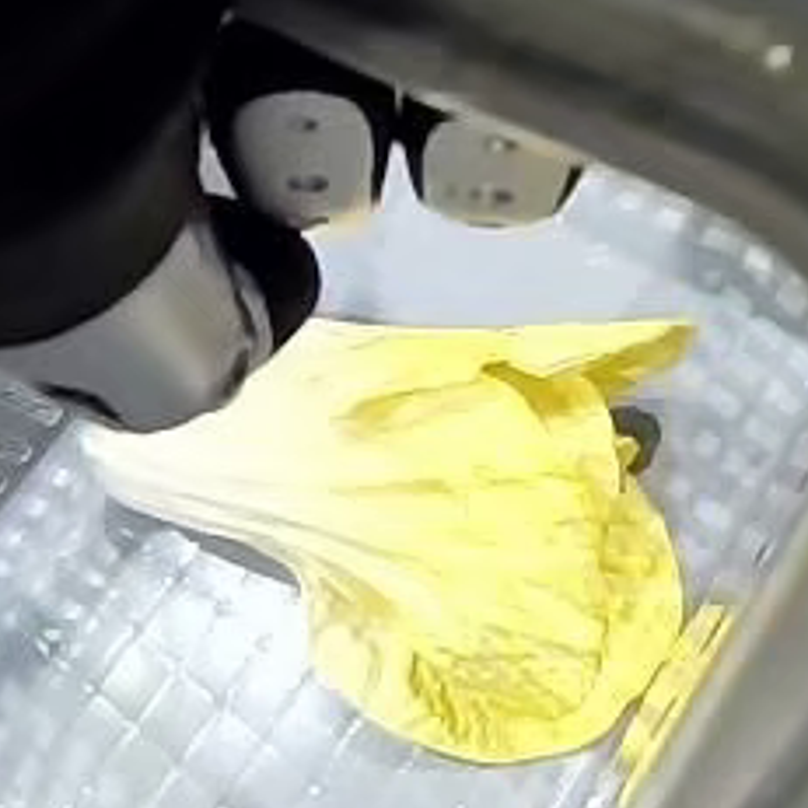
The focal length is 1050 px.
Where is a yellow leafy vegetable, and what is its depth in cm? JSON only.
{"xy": [512, 631], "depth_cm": 29.1}
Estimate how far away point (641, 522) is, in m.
0.294
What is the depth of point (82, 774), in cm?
32.3
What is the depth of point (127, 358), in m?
0.086
